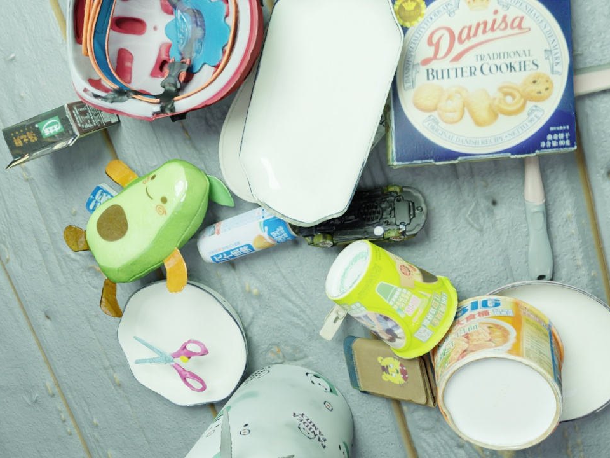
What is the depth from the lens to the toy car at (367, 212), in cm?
71.8
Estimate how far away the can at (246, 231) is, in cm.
77.3
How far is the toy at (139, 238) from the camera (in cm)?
77.3
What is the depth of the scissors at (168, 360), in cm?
85.0
